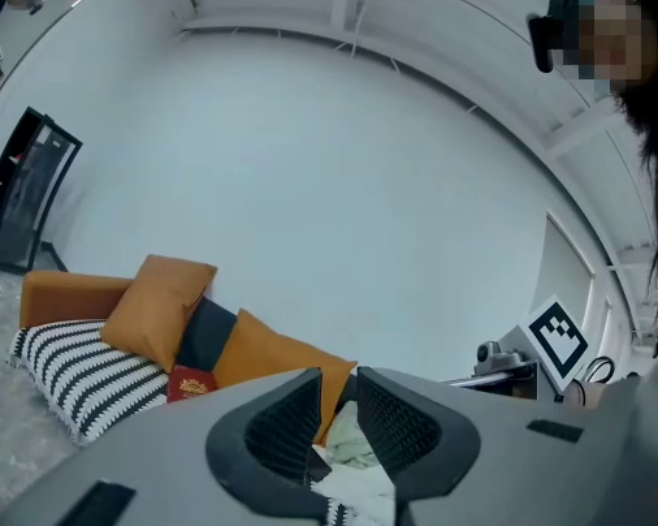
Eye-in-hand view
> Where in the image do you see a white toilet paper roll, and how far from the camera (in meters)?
Not in frame.
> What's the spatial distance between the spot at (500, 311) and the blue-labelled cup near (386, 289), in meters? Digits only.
Not in this picture.
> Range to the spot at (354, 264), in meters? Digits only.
1.011
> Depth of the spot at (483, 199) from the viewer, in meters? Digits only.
1.111
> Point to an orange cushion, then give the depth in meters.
(159, 306), 0.654 m
